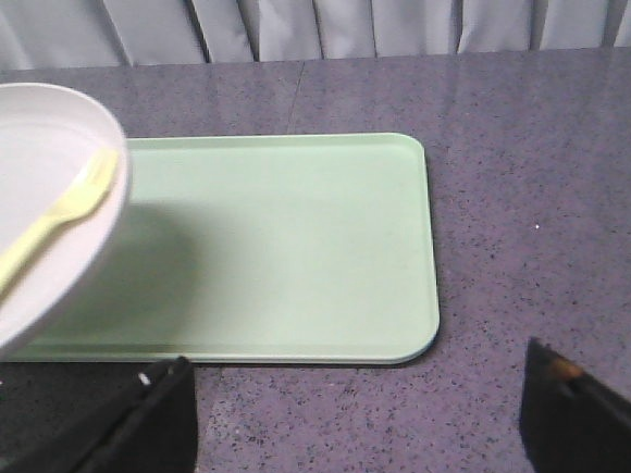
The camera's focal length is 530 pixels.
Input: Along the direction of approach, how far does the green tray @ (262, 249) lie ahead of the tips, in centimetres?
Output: 30.0 cm forward.
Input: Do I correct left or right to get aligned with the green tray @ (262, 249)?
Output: Left.
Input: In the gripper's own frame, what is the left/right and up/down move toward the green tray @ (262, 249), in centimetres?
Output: Move 7.0 cm left and 7.9 cm down.
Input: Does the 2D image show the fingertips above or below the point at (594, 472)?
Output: In the 2D image, the fingertips are above the point at (594, 472).
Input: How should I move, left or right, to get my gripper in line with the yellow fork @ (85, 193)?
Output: Confirmed: left.
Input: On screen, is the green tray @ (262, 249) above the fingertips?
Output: Yes.
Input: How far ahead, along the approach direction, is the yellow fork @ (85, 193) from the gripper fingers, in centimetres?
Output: 21.9 cm or so.
